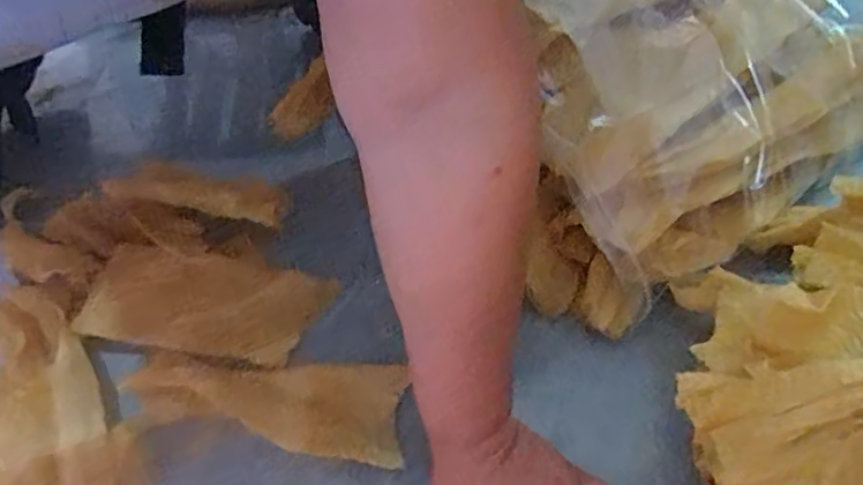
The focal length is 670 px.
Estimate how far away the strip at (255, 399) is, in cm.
46.7
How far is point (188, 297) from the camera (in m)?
0.52
